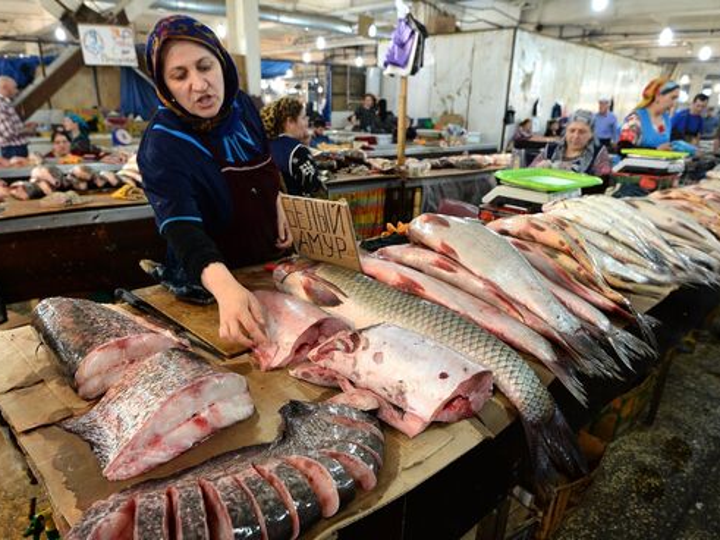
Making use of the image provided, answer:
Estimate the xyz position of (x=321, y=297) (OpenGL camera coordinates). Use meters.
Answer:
(-0.15, -0.11, -1.89)

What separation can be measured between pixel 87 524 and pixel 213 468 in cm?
26

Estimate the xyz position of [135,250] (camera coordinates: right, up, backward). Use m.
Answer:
(-2.22, 0.20, -4.78)

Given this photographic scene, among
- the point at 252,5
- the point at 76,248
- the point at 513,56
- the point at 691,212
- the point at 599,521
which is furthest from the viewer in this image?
the point at 513,56

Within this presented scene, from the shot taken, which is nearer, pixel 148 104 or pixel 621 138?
pixel 621 138

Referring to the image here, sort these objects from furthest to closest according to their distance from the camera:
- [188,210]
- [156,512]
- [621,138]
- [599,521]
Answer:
[621,138] > [599,521] > [188,210] > [156,512]

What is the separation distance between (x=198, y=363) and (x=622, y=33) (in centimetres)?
2100

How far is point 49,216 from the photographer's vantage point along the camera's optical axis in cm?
415

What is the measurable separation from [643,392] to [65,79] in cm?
1368

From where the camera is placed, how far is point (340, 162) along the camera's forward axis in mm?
6505

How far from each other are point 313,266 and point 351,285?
10.4 inches

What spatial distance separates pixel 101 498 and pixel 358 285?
1068mm

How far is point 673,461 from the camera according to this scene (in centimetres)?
316

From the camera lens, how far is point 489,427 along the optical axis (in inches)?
52.5

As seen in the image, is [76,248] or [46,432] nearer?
[46,432]

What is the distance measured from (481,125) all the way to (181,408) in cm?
1384

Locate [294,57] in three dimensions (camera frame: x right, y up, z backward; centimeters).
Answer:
(-408, 1329, -2954)

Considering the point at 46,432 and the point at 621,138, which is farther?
the point at 621,138

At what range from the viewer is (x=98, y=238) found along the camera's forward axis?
451cm

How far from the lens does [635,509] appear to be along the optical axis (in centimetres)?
279

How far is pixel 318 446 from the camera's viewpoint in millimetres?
1150

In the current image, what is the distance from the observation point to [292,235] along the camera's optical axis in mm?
2187

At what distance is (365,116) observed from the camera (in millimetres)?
13025
